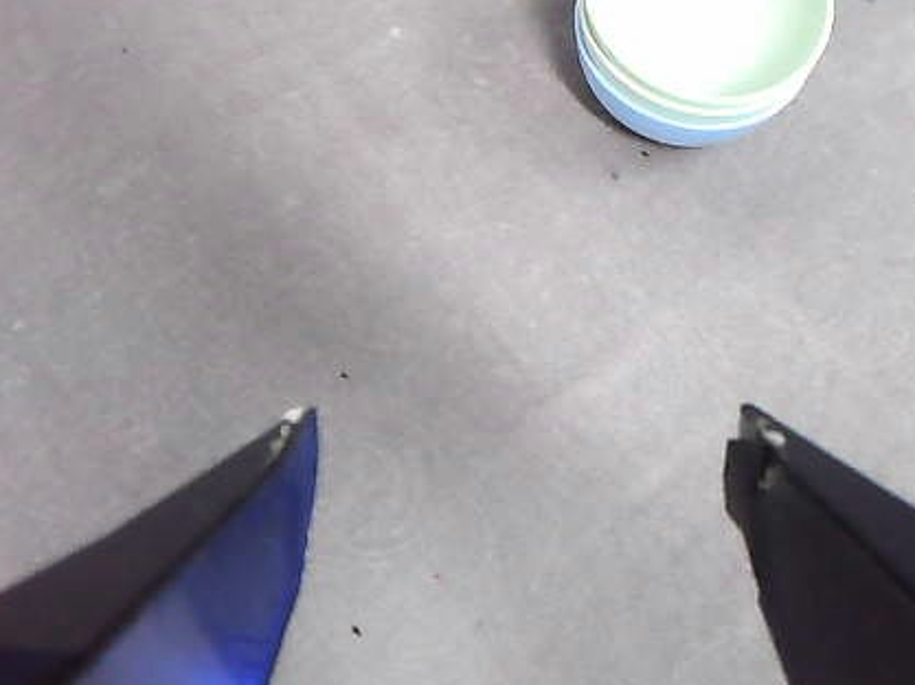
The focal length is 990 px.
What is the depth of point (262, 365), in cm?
51.8
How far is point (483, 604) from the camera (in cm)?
47.6
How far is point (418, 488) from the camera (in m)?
0.497
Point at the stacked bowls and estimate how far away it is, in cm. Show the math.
Location: (705, 12)
Edge pixels: (573, 14), (832, 14)
Size in the image = 832 - 573 = 259 px
True size ≈ 15.2 cm
Distance = focal length × true size / size in the image = 990 × 15.2 / 259 = 58.1 cm
